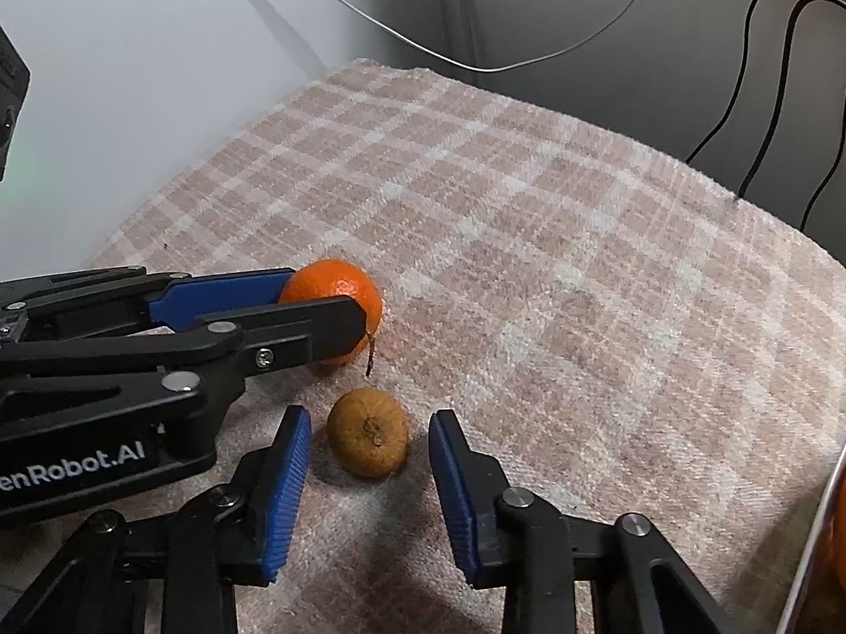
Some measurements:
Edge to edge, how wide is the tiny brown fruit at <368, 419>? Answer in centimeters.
2.4 cm
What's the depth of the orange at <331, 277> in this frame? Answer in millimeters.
138 mm
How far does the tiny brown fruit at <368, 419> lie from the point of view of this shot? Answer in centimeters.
11.8 cm
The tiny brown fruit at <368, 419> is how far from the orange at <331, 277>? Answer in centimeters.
5.0 cm
